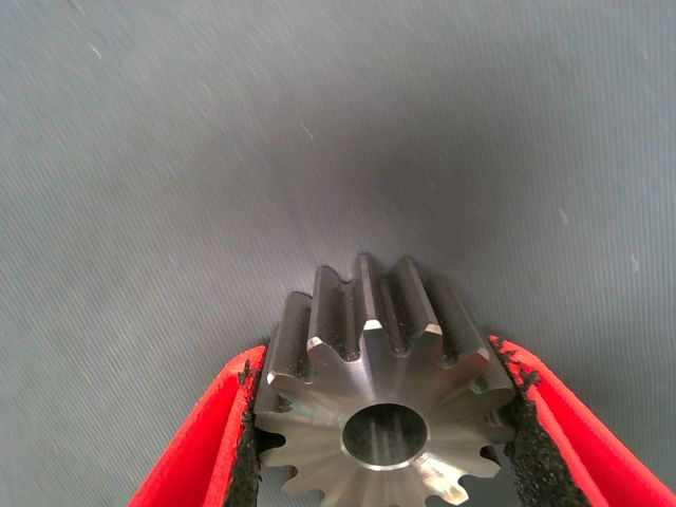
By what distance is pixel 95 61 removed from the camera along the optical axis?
7.7 centimetres

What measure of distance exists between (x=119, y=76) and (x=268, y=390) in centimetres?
6.7

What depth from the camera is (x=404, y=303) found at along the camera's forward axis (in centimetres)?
8.2

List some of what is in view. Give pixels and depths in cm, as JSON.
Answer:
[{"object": "larger gear", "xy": [386, 386], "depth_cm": 7.2}]

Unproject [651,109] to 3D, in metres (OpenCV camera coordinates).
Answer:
(0.065, -0.029, 0.085)

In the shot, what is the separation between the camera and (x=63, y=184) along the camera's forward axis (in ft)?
0.279

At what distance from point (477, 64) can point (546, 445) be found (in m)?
0.071

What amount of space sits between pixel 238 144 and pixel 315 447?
62 millimetres

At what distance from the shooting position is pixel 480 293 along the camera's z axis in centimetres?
9.8

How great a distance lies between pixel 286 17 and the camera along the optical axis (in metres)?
0.076

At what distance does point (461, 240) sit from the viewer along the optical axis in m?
0.093

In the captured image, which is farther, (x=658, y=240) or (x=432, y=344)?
(x=658, y=240)

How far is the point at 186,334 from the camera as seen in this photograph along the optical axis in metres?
0.099

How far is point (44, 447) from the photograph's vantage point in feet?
0.363

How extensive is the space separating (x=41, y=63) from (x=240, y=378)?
72mm

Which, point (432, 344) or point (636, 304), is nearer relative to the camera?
point (432, 344)

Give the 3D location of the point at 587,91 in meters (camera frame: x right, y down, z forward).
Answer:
(0.050, -0.032, 0.083)
